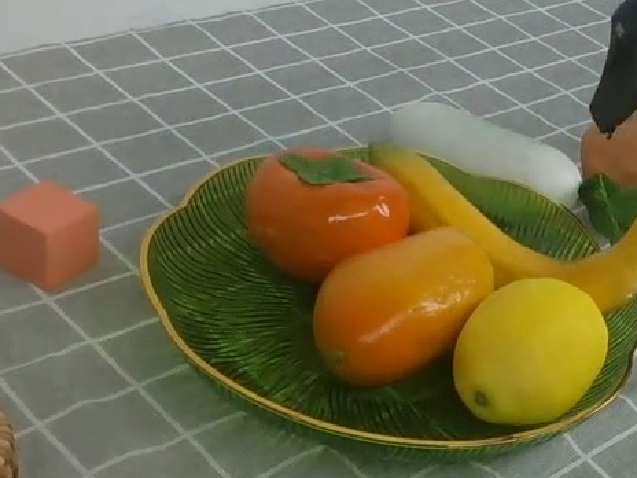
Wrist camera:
Query: Work out which of the point at (422, 444) and the point at (449, 121) is closer to the camera.
(1) the point at (422, 444) (2) the point at (449, 121)
Result: (1)
Query: At what distance from the camera does the point at (213, 40) appear?
(1) 971 mm (2) 1738 mm
Result: (1)
Query: The point at (573, 210) is further than the point at (353, 311) by how much?
(1) 145 mm (2) 306 mm
Result: (1)
Query: What's the range from the camera to the point at (494, 219)?
(1) 1392 mm (2) 373 mm (3) 721 mm (4) 2688 mm
Result: (3)
Query: What's the distance between the point at (353, 311) and the point at (573, 210)?
(1) 207 mm (2) 295 mm
Result: (1)
Query: Taking 300 mm as the threshold, is the point at (269, 348) beyond it from the camera?
(1) No (2) Yes
Result: (2)
Query: Quick check: how far is the point at (494, 219) from the point at (213, 40)?
(1) 685 mm (2) 339 mm (3) 168 mm (4) 1386 mm
Result: (2)
Query: What's the 3D distance the point at (449, 121) to the point at (422, 444)?
(1) 301 mm (2) 715 mm (3) 1102 mm (4) 463 mm
Result: (1)
